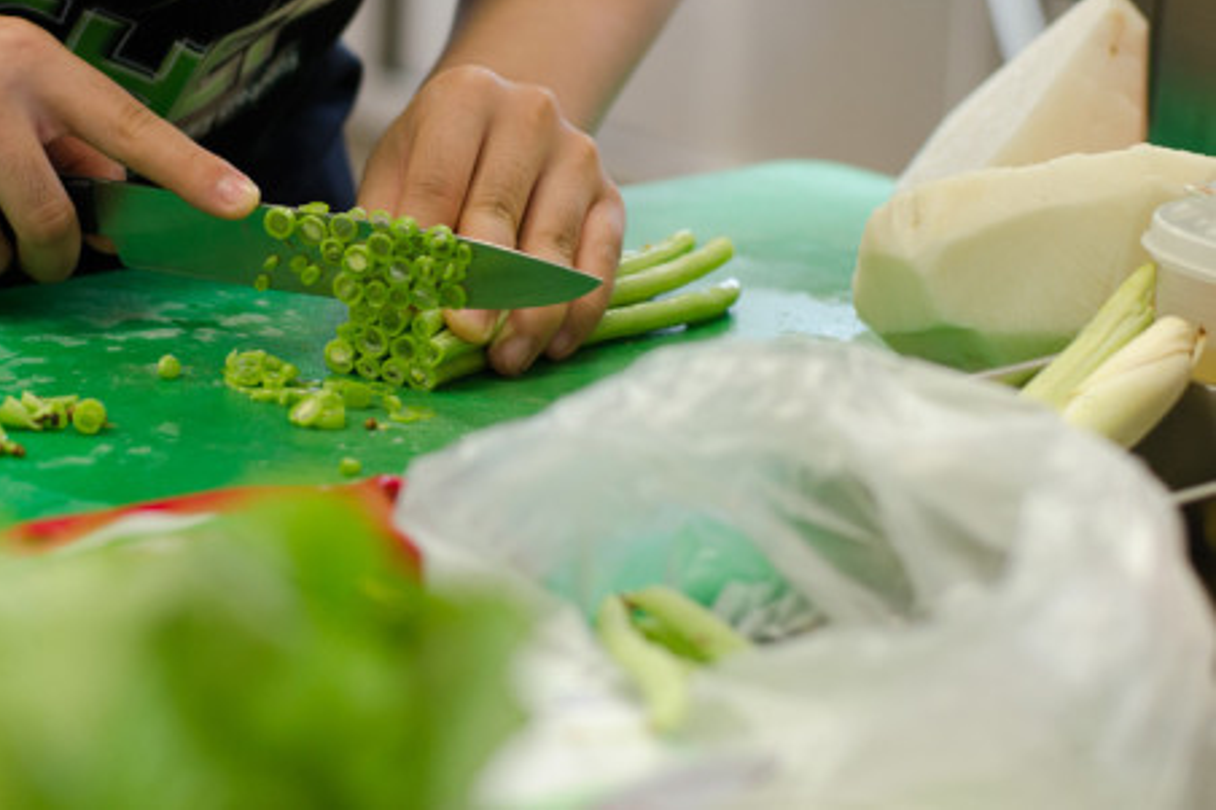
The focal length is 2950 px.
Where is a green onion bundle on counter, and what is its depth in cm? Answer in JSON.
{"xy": [434, 275], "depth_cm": 102.3}
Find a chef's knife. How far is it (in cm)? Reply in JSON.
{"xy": [246, 240], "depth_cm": 106.2}
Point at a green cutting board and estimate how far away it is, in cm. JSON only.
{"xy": [162, 421], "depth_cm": 98.4}
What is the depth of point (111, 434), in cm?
97.0
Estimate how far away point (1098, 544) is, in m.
0.674
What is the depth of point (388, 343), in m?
1.029
